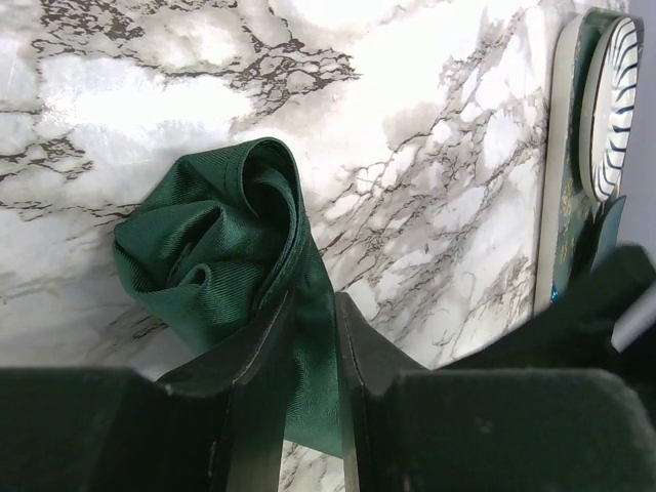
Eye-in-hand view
sensor-to-point at (103, 144) distance: 0.116 m
excess range of the point at (388, 51) relative to the point at (182, 281): 0.076 m
nearer to lens (the point at (551, 275) / the point at (127, 188)): The point at (127, 188)
the point at (403, 90) vs the point at (252, 219) nearer: The point at (252, 219)
real distance the point at (551, 275) to the point at (388, 51): 0.330 m
